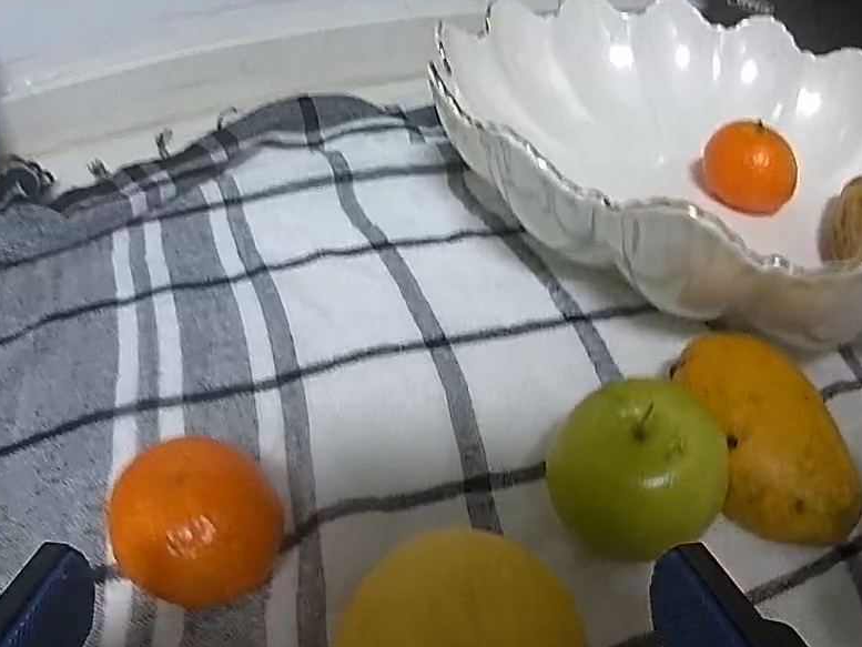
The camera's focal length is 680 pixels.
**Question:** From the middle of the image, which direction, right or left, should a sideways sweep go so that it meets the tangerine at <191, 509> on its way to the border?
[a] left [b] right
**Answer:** [a] left

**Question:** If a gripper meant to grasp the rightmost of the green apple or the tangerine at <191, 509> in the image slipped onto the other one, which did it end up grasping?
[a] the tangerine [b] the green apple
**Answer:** [a] the tangerine

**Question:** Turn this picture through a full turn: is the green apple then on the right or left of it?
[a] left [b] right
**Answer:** [b] right

